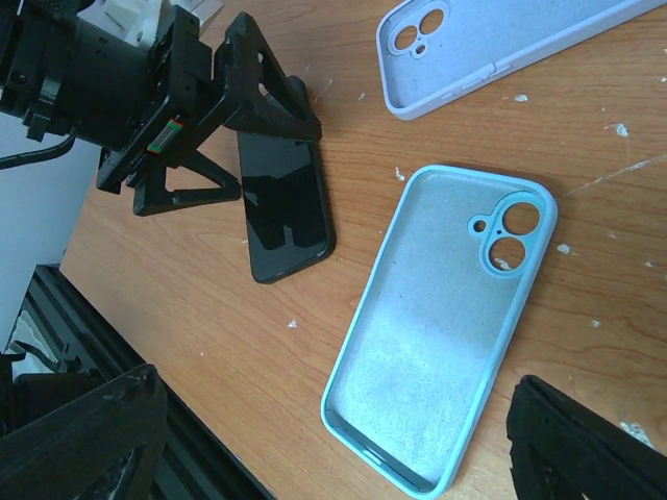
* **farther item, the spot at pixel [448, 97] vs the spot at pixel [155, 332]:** the spot at pixel [155, 332]
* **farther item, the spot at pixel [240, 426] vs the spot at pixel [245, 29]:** the spot at pixel [240, 426]
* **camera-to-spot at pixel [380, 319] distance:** 219 mm
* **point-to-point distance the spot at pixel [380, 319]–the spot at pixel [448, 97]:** 125 mm
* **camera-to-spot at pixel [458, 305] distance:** 196 mm
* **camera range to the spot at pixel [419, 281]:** 210 mm
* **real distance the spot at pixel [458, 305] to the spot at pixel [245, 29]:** 177 mm
